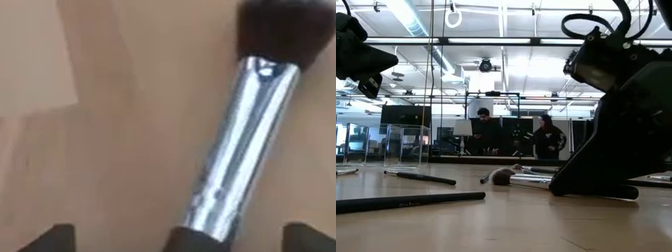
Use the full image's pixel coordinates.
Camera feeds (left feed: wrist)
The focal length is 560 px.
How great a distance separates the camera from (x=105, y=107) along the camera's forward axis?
0.118 metres

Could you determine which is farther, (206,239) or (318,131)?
(318,131)

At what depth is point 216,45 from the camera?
12.8 centimetres

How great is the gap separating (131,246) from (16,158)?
3.0 centimetres

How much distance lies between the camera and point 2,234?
4.03 inches

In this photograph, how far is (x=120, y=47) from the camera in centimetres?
12.7

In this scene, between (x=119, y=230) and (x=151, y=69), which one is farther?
(x=151, y=69)

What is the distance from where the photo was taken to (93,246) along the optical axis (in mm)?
102

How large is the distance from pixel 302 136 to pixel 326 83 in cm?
1.5

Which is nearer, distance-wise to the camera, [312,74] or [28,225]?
[28,225]

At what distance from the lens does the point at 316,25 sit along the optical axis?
11.6 cm

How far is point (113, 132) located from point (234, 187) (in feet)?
0.092

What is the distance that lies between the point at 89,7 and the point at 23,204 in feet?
0.172

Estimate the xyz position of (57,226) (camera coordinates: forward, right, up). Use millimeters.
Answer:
(100, -20, -19)

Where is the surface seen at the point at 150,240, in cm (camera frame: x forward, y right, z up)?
(10.3, -0.4, -2.1)

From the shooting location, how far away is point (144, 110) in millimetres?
118

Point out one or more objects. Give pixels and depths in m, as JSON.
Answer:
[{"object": "thick brush", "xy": [230, 168], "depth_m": 0.104}]

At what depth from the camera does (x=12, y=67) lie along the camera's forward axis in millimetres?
124
